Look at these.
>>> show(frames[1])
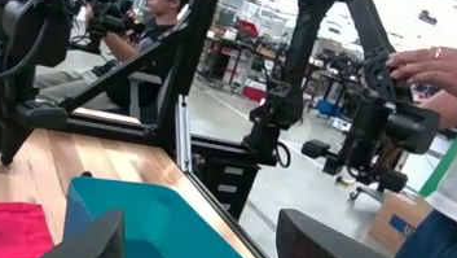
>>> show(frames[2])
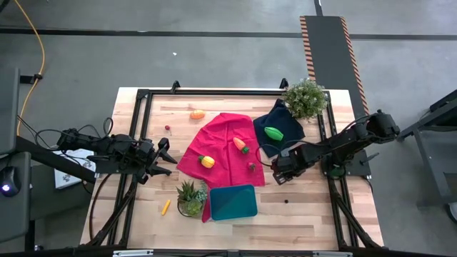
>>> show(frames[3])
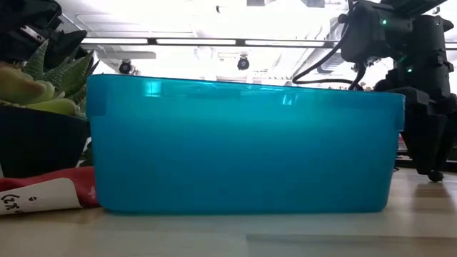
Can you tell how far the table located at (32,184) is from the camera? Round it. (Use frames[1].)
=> 51 centimeters
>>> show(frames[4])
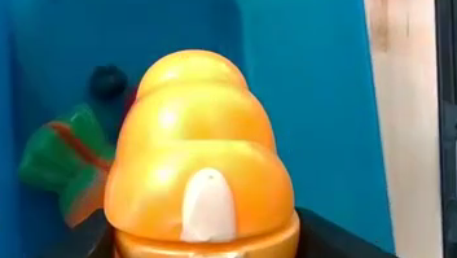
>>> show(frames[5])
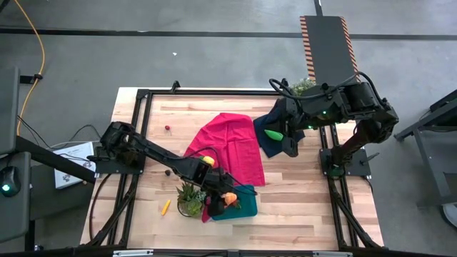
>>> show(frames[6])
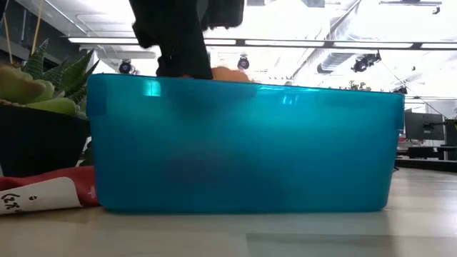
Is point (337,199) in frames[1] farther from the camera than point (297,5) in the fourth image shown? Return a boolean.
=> True
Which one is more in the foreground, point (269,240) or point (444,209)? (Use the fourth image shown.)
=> Point (269,240)
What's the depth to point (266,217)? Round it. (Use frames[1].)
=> 302 centimeters
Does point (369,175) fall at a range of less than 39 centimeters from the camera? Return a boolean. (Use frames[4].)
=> True
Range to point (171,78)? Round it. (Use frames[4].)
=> 10 centimeters
